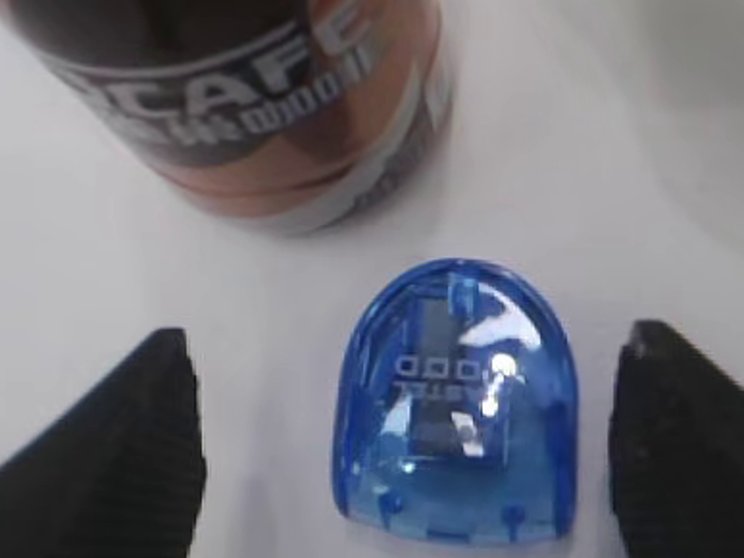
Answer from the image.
0.6 inches wide hole, the blue pencil sharpener at pixel (456, 403) pass or not
Answer: No.
From where this photo was taken, how far away is the blue pencil sharpener at pixel (456, 403)? Tell me briefly.
Answer: About 5.5 inches from the camera.
